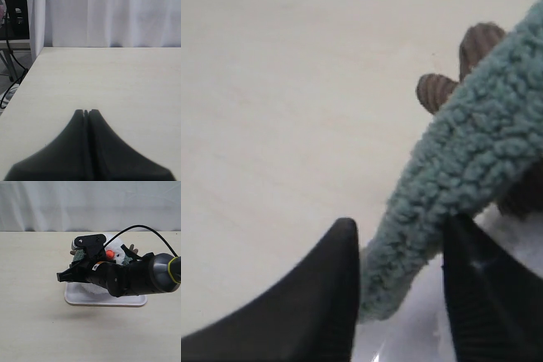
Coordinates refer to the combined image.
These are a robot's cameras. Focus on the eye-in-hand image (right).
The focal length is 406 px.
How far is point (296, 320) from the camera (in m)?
0.064
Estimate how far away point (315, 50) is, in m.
0.347
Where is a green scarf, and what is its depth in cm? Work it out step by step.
Pixel: (493, 125)
Edge pixels: (451, 97), (527, 169)
Apparent span = sqrt((527 - 451)**2 + (169 - 97)**2) = 105 px
Physical span ~ 2.4 cm
Depth = focal length * physical span / apparent span = 406 * 2.4 / 105 = 9.3 cm
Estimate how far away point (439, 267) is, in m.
0.221
